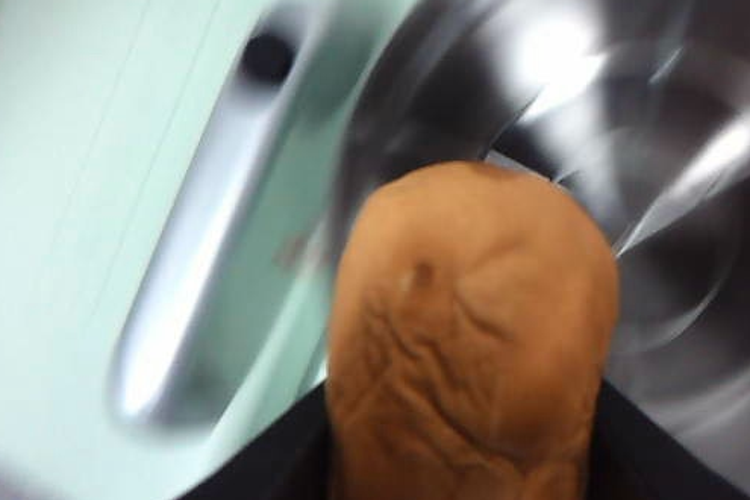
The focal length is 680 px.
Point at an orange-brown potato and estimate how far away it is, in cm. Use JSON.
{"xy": [471, 367], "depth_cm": 8.9}
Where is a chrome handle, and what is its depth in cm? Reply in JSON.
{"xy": [197, 276], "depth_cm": 19.7}
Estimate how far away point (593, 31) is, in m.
0.216
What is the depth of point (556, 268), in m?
0.096
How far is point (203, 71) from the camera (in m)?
0.237
